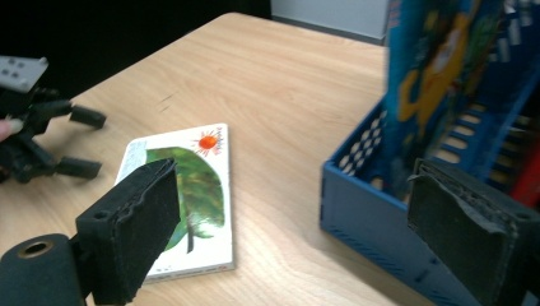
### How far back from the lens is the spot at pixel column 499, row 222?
In camera coordinates, the spot at pixel column 499, row 222 has a depth of 2.4 in.

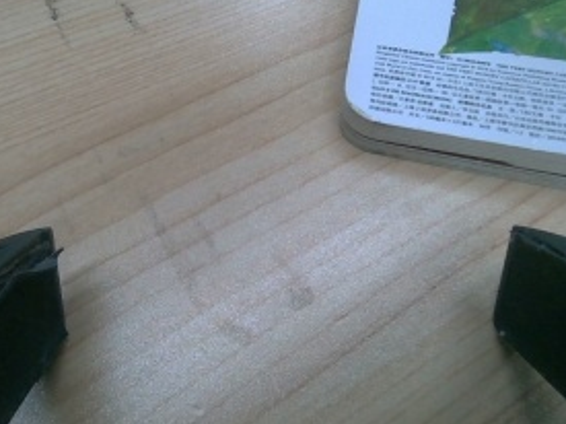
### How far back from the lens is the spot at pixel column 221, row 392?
In camera coordinates, the spot at pixel column 221, row 392 has a depth of 3.6 in.

